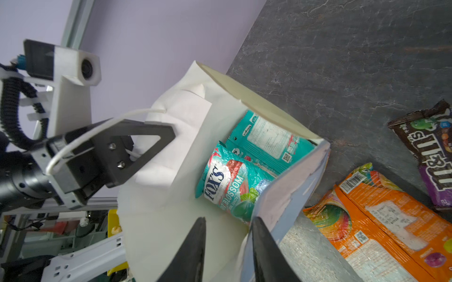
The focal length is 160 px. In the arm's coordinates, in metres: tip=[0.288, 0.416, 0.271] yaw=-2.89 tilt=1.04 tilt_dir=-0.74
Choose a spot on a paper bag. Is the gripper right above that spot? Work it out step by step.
Paper bag: pixel (204, 105)
Going straight down, the gripper lands at: (325, 209)
Offset right in the picture ≈ -0.059 m
Offset up in the picture ≈ 0.111 m
Picture right, in the arm's axes = (cos(yaw), sin(yaw)) = (cos(-2.89), sin(-2.89)) = (-0.969, -0.249)
Picture up, in the arm's axes = (-sin(yaw), cos(yaw)) = (0.249, -0.969)
Move = offset right × picture right + offset up × picture up = -0.059 × (-0.969, -0.249) + 0.111 × (0.249, -0.969) = (0.085, -0.093) m
Target = tip + move = (0.288, 0.416) + (0.085, -0.093) = (0.373, 0.323) m
Distance to move = √(0.085² + (-0.093)²) = 0.126 m
Lined up (within 0.02 m)? 0.126 ≥ 0.02, so no
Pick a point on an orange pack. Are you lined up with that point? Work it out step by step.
Orange pack: pixel (377, 259)
Going straight down, the gripper lands at: (325, 209)
Offset right in the picture ≈ 0.051 m
Offset up in the picture ≈ -0.051 m
Picture right, in the arm's axes = (cos(yaw), sin(yaw)) = (cos(-2.89), sin(-2.89)) = (-0.969, -0.249)
Picture up, in the arm's axes = (-sin(yaw), cos(yaw)) = (0.249, -0.969)
Move = offset right × picture right + offset up × picture up = 0.051 × (-0.969, -0.249) + (-0.051) × (0.249, -0.969) = (-0.062, 0.037) m
Target = tip + move = (0.288, 0.416) + (-0.062, 0.037) = (0.226, 0.453) m
Distance to move = √((-0.062)² + 0.037²) = 0.072 m
Lined up (within 0.02 m)? 0.072 ≥ 0.02, so no
